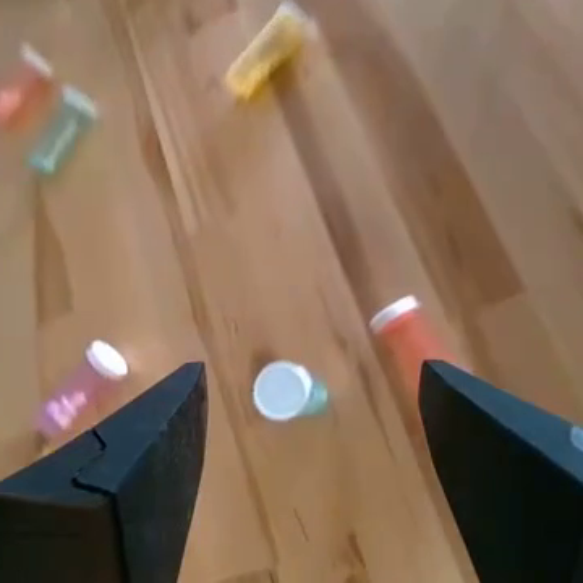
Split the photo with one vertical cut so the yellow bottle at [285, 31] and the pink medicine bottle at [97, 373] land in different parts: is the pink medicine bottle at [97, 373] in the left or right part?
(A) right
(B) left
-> B
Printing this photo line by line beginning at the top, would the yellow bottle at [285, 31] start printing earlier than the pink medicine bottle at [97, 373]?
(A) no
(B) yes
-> B
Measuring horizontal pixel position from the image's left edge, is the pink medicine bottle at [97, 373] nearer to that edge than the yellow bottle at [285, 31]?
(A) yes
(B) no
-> A
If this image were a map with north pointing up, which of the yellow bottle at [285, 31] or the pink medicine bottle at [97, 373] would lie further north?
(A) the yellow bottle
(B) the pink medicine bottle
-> A
